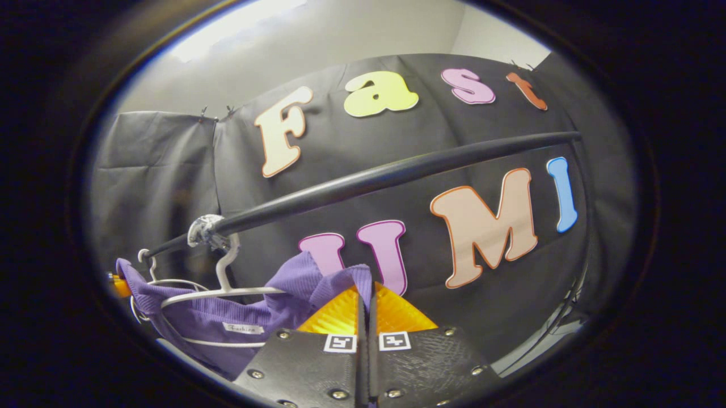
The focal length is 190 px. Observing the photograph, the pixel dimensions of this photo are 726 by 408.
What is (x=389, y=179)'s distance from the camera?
117 mm

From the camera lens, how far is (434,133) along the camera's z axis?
0.446 m

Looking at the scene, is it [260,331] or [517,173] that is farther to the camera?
[517,173]

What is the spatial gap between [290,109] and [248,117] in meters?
0.238

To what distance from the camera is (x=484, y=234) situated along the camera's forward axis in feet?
1.281

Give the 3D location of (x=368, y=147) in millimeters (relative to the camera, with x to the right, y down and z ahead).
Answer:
(11, -190, 478)

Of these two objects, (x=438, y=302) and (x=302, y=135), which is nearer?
(x=438, y=302)

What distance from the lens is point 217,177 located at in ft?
1.712

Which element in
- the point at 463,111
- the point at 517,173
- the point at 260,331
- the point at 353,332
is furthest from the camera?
the point at 463,111

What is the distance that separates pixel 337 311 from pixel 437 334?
62 millimetres

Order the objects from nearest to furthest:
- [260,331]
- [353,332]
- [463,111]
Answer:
[353,332], [260,331], [463,111]

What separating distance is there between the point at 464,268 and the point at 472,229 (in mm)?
123

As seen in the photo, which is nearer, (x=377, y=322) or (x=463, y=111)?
(x=377, y=322)

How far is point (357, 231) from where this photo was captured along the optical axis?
0.467 metres

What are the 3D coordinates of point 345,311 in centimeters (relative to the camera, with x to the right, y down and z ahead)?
(-1.2, 7.3, 9.6)

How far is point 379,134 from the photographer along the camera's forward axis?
0.477 meters

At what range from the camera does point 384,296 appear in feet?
0.376

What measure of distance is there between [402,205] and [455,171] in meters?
0.173

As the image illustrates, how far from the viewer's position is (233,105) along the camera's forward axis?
597 mm

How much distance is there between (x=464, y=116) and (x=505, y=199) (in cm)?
31.1

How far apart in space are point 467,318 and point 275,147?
0.892m

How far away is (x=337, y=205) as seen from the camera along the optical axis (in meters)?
0.479

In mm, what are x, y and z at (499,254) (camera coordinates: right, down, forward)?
(377, 145, 387)
